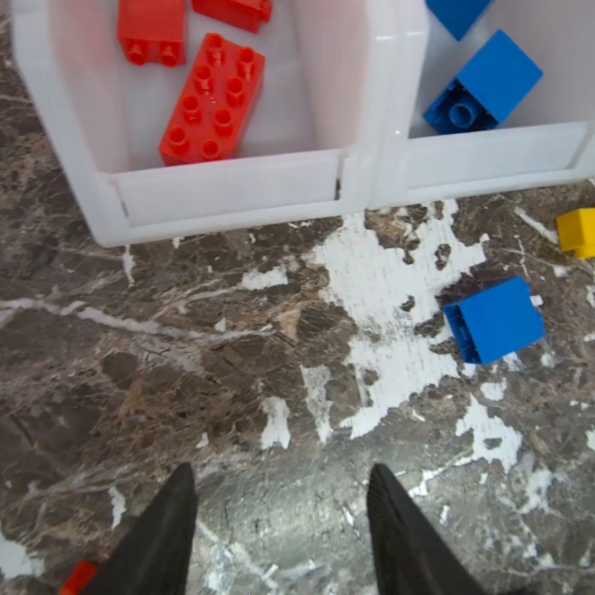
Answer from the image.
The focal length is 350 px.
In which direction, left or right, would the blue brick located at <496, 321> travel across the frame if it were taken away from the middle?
right
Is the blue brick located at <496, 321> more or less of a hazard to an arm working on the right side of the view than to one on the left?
more
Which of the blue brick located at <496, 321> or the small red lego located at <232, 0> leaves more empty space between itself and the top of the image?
the blue brick
